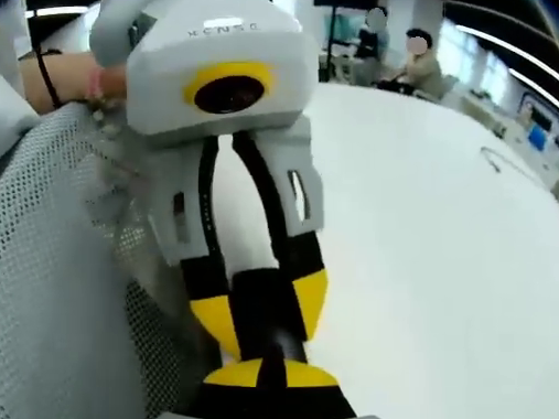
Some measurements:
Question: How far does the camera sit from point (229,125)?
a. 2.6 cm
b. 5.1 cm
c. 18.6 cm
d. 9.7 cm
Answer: d. 9.7 cm

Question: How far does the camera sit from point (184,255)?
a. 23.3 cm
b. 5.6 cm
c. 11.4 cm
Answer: c. 11.4 cm

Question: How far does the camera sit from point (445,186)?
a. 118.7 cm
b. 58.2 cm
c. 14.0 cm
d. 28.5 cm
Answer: d. 28.5 cm

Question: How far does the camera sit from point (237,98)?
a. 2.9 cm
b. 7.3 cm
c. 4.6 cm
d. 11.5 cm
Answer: b. 7.3 cm

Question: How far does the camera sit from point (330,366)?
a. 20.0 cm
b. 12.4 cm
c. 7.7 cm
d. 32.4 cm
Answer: b. 12.4 cm

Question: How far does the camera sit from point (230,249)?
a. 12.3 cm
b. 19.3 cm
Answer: b. 19.3 cm

